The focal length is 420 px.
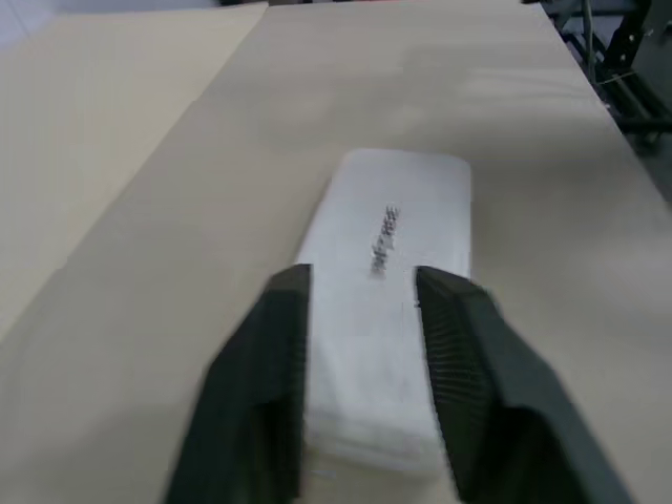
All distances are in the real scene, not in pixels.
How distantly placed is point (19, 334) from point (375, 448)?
0.20m

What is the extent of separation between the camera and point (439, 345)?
7.9 cm

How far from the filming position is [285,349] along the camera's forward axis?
0.07 meters

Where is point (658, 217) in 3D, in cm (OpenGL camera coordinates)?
(19.9, 2.2, -25.1)

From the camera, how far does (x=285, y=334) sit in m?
0.07

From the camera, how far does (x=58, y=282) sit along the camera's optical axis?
0.24 meters

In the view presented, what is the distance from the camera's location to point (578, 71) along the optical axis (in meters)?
0.41

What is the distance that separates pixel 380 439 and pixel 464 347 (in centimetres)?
8.3

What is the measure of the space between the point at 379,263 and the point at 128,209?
209 mm

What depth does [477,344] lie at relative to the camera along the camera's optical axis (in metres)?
0.06

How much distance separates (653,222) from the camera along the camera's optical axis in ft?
0.81

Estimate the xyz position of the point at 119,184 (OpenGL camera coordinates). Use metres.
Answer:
(-0.168, 0.054, -0.322)

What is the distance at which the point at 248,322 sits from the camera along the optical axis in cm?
7.0

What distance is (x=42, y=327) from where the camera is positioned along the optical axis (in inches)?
8.67

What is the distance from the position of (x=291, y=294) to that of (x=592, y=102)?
0.40 m

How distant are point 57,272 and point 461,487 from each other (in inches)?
10.49

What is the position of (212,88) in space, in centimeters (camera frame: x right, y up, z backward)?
(-12.9, 17.5, -43.6)

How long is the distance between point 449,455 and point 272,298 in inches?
1.66
